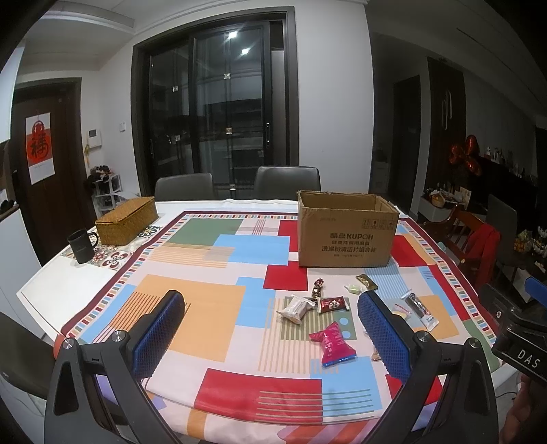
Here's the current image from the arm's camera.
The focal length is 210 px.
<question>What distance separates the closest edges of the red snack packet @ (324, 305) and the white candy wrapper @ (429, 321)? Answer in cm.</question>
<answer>14</answer>
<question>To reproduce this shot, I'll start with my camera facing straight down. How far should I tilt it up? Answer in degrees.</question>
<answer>66</answer>
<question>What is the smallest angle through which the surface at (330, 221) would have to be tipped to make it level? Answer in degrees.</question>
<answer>89</answer>
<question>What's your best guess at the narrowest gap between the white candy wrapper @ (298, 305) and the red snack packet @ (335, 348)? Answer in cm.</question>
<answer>3</answer>
